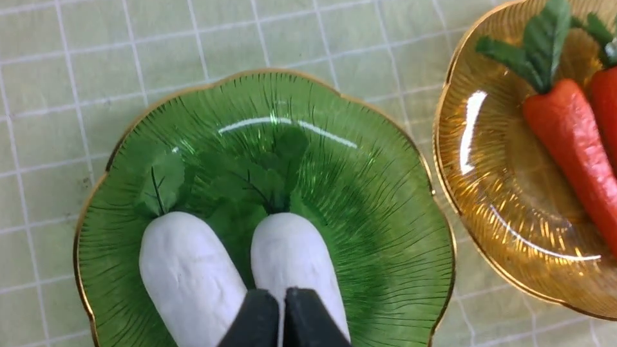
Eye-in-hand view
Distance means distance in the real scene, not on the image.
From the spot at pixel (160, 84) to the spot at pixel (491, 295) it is 11.3 inches.
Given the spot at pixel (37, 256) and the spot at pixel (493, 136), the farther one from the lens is the spot at pixel (493, 136).
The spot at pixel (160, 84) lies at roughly 16.6 inches from the camera.
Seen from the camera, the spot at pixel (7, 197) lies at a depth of 15.2 inches.
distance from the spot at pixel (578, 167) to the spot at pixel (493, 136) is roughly 2.5 inches
